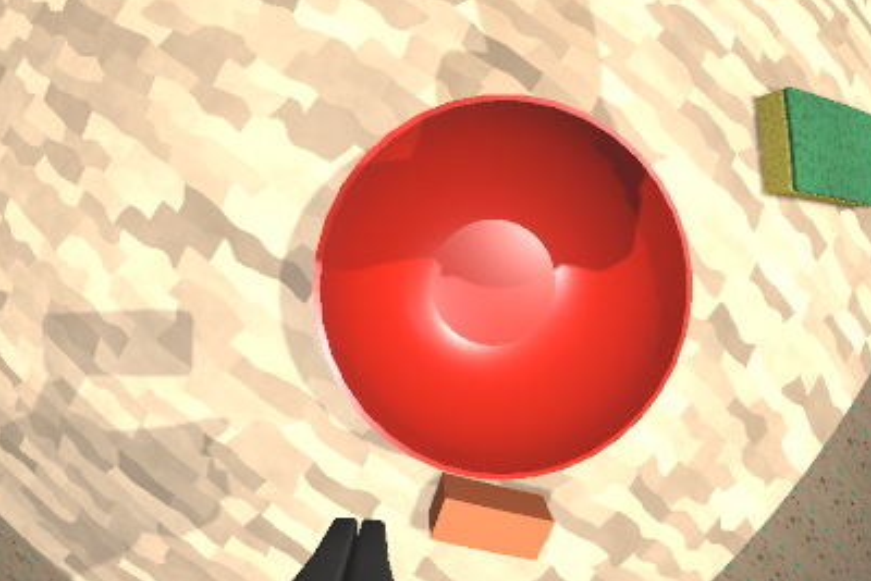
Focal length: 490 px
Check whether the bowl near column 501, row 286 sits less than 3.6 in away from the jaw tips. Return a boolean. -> False
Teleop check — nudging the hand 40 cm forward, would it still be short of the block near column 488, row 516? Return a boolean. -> False
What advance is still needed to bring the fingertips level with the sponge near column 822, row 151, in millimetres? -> 159 mm
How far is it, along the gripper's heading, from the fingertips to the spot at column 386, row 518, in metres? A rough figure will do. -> 0.19 m
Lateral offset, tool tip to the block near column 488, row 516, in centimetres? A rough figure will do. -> Right by 5 cm
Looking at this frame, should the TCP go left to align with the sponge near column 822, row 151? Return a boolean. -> False
